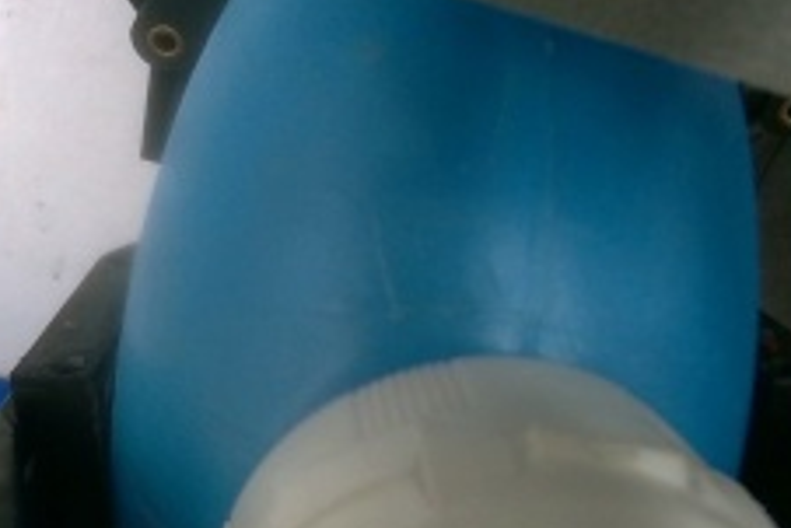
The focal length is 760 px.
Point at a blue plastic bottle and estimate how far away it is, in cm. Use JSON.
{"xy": [453, 187], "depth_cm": 6.3}
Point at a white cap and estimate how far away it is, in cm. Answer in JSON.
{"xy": [484, 515], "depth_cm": 4.8}
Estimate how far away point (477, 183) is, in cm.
6.2
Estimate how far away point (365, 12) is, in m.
0.07
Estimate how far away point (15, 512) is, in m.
0.06
